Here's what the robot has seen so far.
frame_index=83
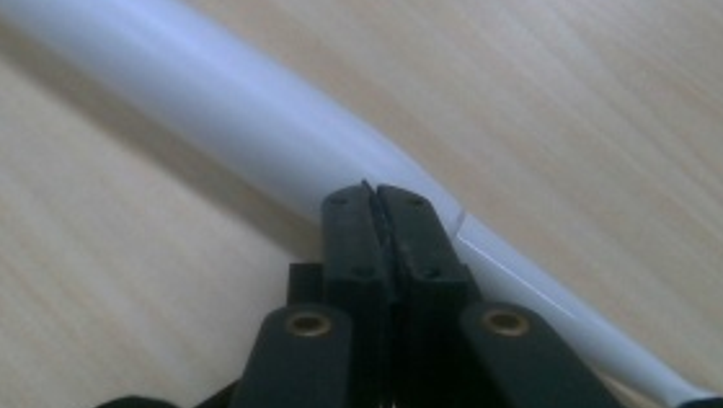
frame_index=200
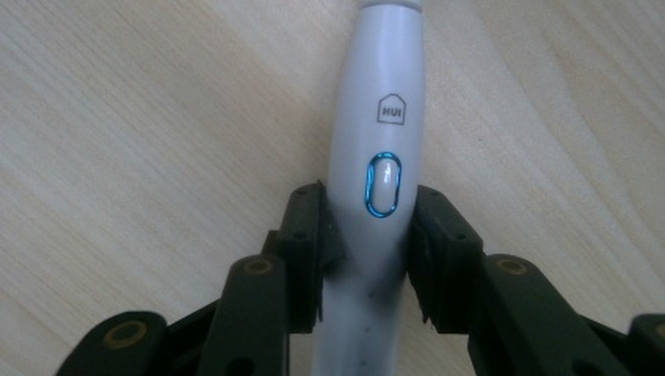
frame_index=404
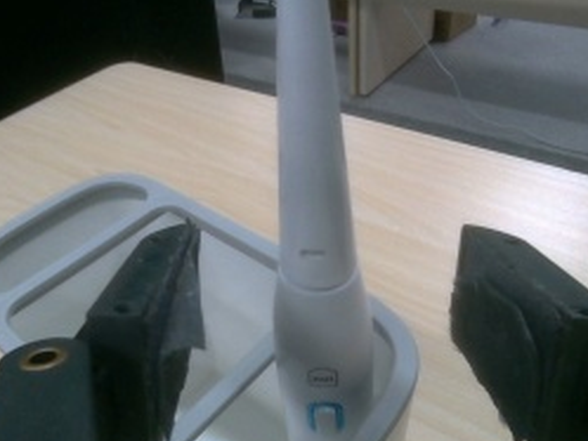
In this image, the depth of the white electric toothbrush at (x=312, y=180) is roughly 9.2 cm.
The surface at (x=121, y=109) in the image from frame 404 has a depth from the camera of 49.9 cm.
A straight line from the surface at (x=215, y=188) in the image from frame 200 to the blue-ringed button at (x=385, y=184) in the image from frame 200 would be 6.1 cm long.
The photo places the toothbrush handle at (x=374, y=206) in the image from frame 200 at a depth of 8.3 cm.
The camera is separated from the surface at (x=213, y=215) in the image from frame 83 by 12.4 cm.
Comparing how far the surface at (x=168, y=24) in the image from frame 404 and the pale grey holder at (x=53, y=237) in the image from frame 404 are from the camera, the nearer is the pale grey holder at (x=53, y=237) in the image from frame 404.
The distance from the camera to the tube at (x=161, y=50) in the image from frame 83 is 11.7 cm.
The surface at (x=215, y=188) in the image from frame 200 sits 11.5 cm from the camera.
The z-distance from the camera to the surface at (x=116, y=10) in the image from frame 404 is 104.0 cm.
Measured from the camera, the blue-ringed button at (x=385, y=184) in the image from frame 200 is 8.2 cm away.
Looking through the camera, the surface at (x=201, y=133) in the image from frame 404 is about 45.3 cm away.
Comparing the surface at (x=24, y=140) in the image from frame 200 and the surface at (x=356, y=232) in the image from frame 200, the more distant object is the surface at (x=24, y=140) in the image from frame 200.
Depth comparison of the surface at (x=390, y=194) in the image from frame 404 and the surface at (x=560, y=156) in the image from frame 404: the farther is the surface at (x=560, y=156) in the image from frame 404.
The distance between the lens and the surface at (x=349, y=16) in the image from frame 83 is 15.4 cm.
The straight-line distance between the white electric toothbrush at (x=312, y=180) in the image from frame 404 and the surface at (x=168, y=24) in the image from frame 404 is 119.3 cm.
